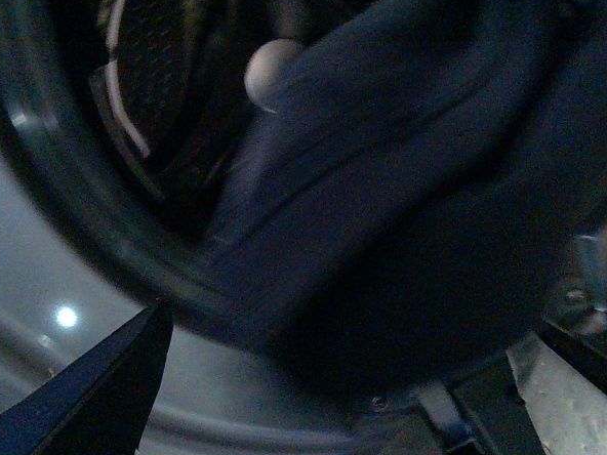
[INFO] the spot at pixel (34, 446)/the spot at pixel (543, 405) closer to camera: the spot at pixel (34, 446)
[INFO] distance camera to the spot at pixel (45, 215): 203 mm
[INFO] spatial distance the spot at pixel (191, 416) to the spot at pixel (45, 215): 139 mm
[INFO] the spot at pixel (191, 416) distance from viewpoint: 237 mm
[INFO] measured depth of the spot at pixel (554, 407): 83 mm
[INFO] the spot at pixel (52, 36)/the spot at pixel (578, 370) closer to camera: the spot at pixel (578, 370)
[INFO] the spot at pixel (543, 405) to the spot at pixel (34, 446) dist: 94 mm
